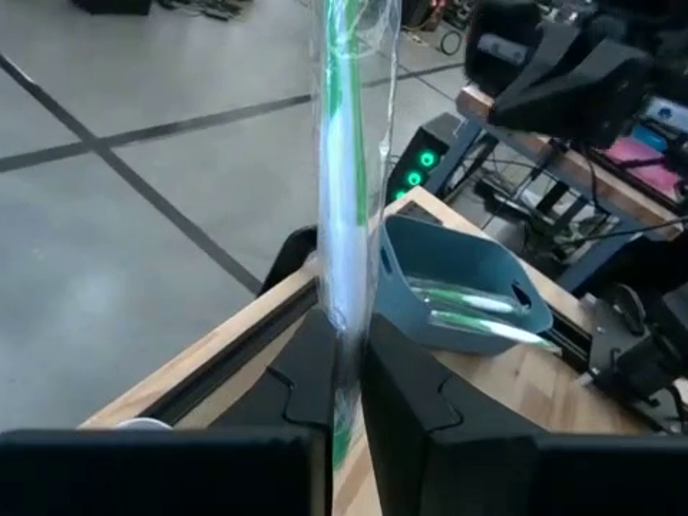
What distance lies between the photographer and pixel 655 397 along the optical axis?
2.063ft

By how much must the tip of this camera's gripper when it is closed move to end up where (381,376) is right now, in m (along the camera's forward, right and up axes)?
(-0.034, 0.006, 0.001)

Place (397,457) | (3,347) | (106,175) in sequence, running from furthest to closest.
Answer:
1. (106,175)
2. (3,347)
3. (397,457)

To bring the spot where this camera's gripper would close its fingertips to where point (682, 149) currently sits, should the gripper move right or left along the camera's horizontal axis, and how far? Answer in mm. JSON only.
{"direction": "right", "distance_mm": 190}

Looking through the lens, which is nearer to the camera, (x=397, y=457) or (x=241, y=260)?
(x=397, y=457)

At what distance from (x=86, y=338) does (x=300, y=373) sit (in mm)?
1409

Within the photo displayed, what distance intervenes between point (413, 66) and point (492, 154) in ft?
7.59

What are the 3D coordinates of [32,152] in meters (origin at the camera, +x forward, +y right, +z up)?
(1.681, -1.202, 0.407)

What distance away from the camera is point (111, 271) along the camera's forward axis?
146.2 cm

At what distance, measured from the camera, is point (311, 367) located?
76mm

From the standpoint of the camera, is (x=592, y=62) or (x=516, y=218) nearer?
(x=592, y=62)

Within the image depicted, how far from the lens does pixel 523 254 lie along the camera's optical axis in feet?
8.07

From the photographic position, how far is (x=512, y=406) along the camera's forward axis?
1.744 feet

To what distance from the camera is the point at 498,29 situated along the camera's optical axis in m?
0.34

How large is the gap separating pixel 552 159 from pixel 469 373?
1.15m

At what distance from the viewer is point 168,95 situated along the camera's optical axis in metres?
2.44

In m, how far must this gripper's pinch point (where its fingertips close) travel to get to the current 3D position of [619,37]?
0.29

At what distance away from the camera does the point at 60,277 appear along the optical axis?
1.36m

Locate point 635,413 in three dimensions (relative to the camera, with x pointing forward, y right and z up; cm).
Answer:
(61.8, 36.9, -19.8)

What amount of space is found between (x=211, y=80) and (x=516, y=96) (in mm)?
2849

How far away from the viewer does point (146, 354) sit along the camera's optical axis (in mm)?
1318

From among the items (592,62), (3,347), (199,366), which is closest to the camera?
(592,62)

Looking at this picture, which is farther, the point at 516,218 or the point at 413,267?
the point at 516,218

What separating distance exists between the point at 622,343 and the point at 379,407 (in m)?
0.73

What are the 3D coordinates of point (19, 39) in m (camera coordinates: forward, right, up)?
(2.192, -1.639, 1.107)

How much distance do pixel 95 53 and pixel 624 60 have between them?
9.222 ft

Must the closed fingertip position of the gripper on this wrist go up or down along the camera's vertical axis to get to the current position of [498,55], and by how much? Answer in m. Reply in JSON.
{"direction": "up", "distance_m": 0.164}
